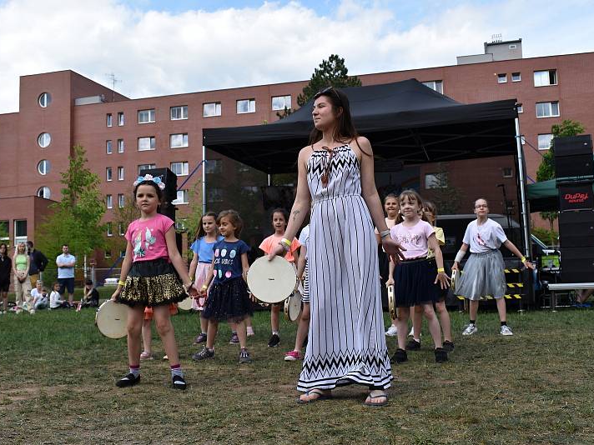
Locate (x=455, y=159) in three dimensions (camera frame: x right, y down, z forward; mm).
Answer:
(3793, -1511, 15429)

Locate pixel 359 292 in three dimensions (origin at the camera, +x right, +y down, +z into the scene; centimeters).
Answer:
(43, 48, 447)

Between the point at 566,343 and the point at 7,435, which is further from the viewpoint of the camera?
the point at 566,343

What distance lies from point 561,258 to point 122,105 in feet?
175

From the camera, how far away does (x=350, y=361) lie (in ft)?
14.6

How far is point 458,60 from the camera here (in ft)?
175

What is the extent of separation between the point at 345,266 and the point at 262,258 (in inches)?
34.9

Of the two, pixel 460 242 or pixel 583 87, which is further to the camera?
pixel 583 87

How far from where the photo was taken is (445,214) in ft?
48.9

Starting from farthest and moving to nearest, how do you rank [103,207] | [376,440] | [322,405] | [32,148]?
[32,148]
[103,207]
[322,405]
[376,440]

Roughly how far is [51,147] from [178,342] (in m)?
56.6

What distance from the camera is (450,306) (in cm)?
1515

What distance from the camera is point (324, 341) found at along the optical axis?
14.8ft

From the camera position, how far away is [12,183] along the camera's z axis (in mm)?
61956

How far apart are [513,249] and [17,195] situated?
61.4 m

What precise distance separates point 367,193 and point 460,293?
4.94 meters

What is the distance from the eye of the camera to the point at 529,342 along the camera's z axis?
24.7 ft

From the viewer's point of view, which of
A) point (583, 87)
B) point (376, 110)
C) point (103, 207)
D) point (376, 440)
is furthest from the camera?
point (583, 87)

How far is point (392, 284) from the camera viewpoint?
611 centimetres

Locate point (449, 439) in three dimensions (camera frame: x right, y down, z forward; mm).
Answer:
(783, 1117, 3306)

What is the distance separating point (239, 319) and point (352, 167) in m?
3.05

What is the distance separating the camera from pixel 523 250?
13268 mm
